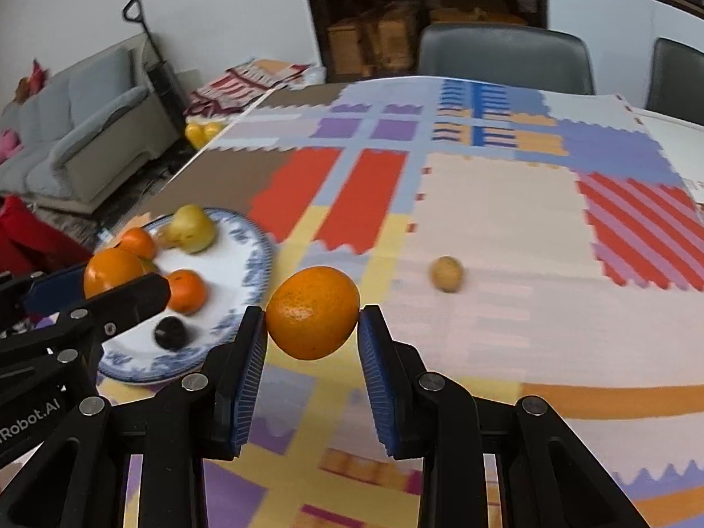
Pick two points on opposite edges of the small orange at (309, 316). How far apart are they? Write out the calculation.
True span ≈ 3.4 cm
Edges: (279, 347), (349, 277)
Span in pixels = √((349 - 279)² + (347 - 277)²) = 99 px
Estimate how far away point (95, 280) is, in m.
0.138
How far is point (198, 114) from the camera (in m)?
1.363
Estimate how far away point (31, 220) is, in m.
0.452
